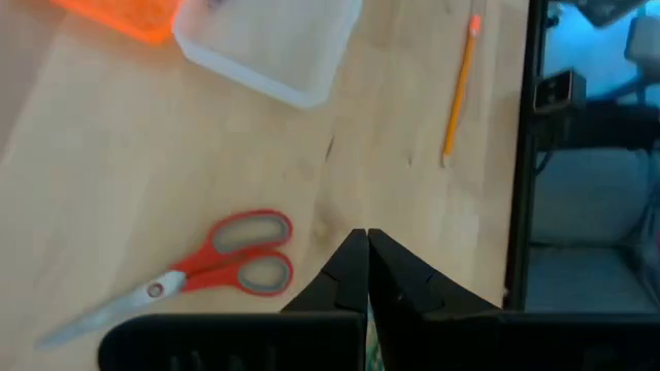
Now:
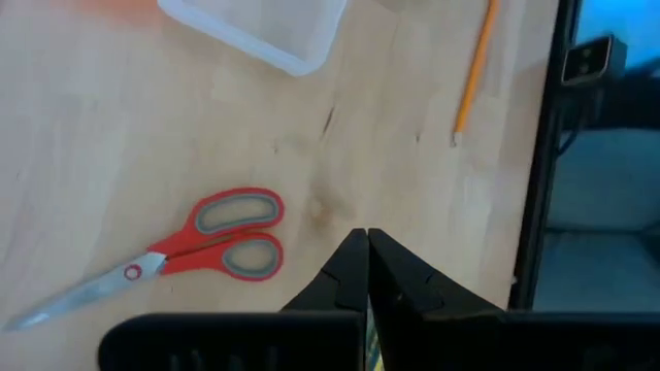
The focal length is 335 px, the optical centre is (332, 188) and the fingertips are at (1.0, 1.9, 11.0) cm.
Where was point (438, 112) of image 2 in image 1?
[427, 138]
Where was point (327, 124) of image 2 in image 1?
[328, 151]
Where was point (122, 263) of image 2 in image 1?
[145, 282]
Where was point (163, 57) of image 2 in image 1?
[183, 96]
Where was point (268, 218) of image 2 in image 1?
[278, 238]
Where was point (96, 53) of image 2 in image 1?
[123, 94]
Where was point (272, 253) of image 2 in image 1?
[283, 269]
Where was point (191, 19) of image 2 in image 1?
[209, 62]
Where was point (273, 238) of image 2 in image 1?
[283, 256]
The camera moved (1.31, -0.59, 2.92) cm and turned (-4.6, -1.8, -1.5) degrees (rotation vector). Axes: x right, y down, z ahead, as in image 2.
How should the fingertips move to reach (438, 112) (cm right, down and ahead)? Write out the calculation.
In image 1: (427, 138)
Lens distortion: small
Without the rotation = (427, 138) rotated by (4.6, 1.8, 1.5) degrees = (442, 112)
Parallax in x = 442 - 438 = 4 px, too small to triangulate
Depth ≈ 32.7 cm
Right of the camera = (x - centre x) * depth / focal length = (438 - 332) * 32.7 / 335 = 10.3 cm
Down from the camera = (y - centre y) * depth / focal length = (112 - 188) * 32.7 / 335 = -7.4 cm
From the fingertips = (right, down, depth) - fingertips = (10.3, -7.4, 32.7) - (1.0, 1.9, 11.0) = (9.3, -9.3, 21.7) cm
If I closed now, would that point be between the fingertips? no
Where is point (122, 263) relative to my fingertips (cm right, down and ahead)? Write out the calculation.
In image 1: (145, 282)
Lens distortion: small
Without the rotation = (145, 282) rotated by (4.6, 1.8, 1.5) degrees = (160, 248)
Parallax in x = 160 - 122 = 38 px
Pixels from centre = 160 - 332 = -172 px
Depth = (focal length * move right - pixels from centre * move ahead) / parallax = (335 * 1.31 - (-172) * 2.92) / 38 = (438.85 - (-502.24)) / 38 = 941.09 / 38 = 24.8 cm
Right of the camera ≈ -15.8 cm
Down from the camera ≈ 5.6 cm
From the fingertips = (right, down, depth) - fingertips = (-15.8, 5.6, 24.8) - (1.0, 1.9, 11.0) = (-16.8, 3.7, 13.8) cm
If I closed now, would that point be between the fingertips? no
